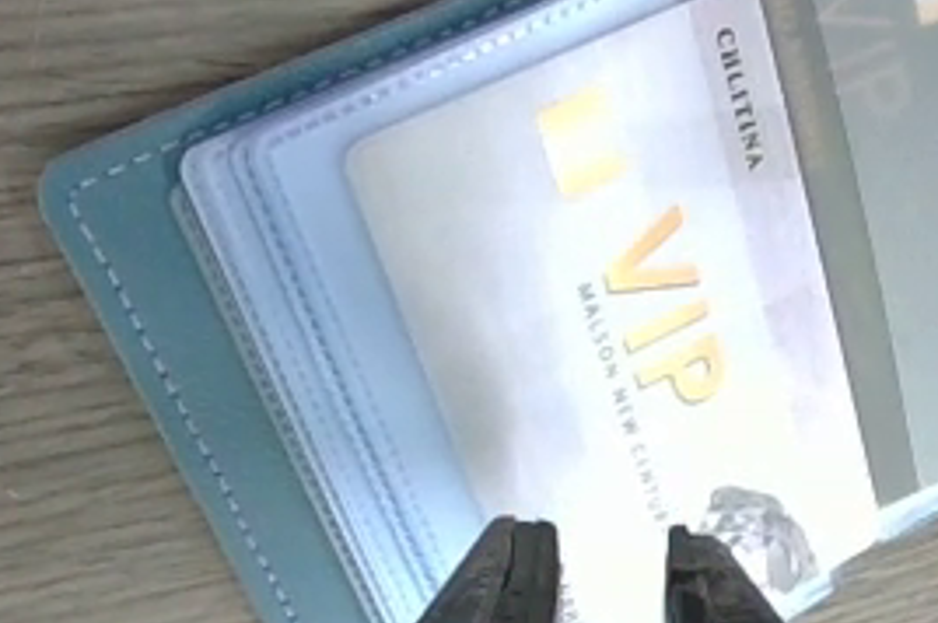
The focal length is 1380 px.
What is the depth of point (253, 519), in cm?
17.0
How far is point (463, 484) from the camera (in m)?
0.17
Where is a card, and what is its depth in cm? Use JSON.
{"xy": [589, 229], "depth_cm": 16.4}
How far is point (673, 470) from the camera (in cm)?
18.2
